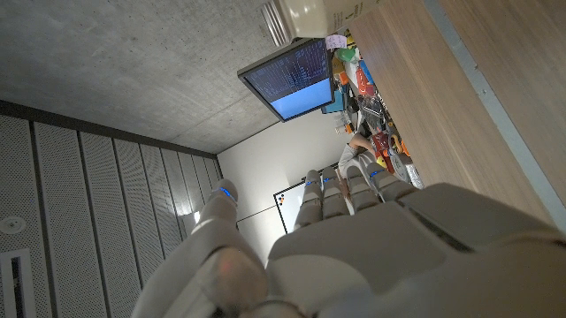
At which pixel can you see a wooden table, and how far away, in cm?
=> 447,85, 25 cm
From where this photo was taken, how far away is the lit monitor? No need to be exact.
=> 88 cm
